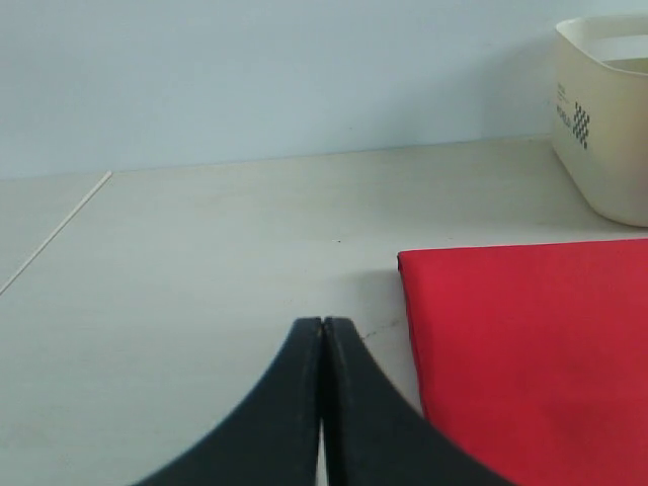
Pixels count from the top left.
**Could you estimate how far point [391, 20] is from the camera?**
Approximately 58.9 cm

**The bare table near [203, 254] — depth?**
Approximately 51.2 cm

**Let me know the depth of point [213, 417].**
Approximately 33.7 cm

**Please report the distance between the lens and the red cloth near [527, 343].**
Approximately 33.6 cm

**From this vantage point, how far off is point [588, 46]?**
Approximately 58.1 cm

